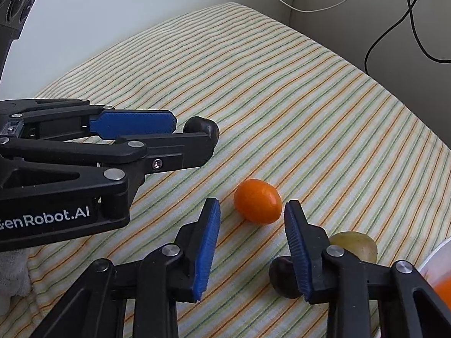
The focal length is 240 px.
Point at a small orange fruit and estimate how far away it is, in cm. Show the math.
Location: (257, 200)
Endpoints: (251, 222), (265, 181)
Span in pixels = √((265 - 251)² + (222 - 181)²) = 43 px
Physical span ≈ 2.4 cm
Depth = focal length · physical span / span in pixels = 240 · 2.4 / 43 = 13.4 cm
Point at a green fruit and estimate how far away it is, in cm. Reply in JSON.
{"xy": [357, 242], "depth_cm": 10.4}
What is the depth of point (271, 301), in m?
0.108
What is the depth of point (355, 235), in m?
0.108
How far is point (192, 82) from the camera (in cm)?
19.8
